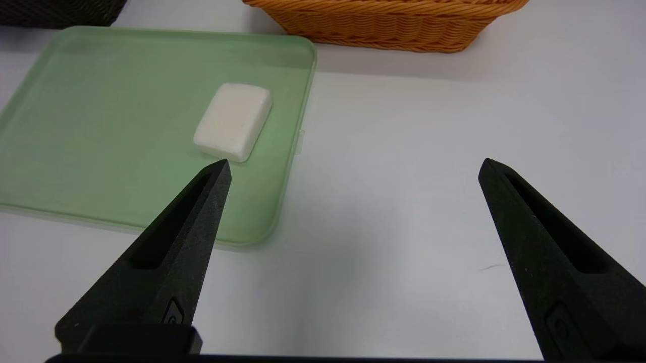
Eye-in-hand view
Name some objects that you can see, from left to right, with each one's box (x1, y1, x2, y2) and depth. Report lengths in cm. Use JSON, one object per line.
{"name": "green tray", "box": [0, 27, 315, 246], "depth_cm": 39.3}
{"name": "white soap bar", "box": [193, 83, 272, 162], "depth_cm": 34.2}
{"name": "orange wicker basket", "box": [243, 0, 528, 52], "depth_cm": 34.5}

